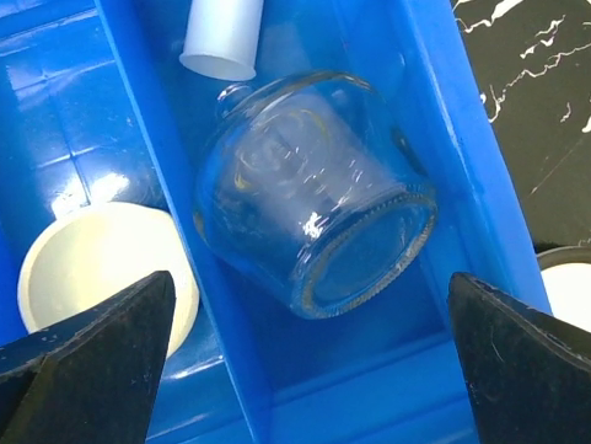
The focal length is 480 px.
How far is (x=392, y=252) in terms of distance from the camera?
157 mm

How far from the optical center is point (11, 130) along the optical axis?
0.20m

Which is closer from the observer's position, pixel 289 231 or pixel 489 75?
pixel 289 231

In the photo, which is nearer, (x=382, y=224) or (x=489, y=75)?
(x=382, y=224)

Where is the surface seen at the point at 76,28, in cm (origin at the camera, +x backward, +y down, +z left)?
(-20.4, -8.1, 9.2)

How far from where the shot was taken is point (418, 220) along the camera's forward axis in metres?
0.15

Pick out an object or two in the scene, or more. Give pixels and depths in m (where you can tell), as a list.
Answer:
- small translucent white cap [223,19]: 0.177 m
- clear glass beaker [311,208]
- bin [434,103]: 0.131 m
- dish [103,269]: 0.188 m

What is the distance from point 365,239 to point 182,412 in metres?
0.12

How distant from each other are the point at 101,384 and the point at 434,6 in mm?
123

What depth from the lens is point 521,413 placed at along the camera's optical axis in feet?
0.31

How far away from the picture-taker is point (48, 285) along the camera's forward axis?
18.7cm

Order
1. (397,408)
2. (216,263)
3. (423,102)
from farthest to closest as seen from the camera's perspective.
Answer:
(216,263), (397,408), (423,102)

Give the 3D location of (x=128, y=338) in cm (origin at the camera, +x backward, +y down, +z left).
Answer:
(-11.4, 2.7, 3.9)

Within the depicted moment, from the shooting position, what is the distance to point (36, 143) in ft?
0.67

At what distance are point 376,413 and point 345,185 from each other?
0.261ft

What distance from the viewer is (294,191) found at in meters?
0.14

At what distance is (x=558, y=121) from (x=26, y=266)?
0.753 ft

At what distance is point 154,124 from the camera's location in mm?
163
